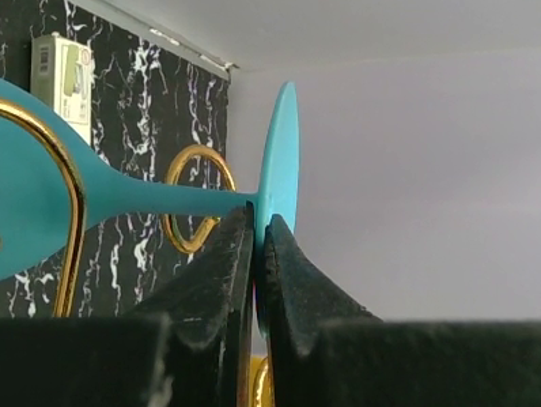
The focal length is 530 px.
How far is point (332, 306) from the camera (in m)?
0.080
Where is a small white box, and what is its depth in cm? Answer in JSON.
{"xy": [61, 64], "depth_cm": 53.2}
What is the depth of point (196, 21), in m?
0.756
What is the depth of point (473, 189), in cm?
80.3
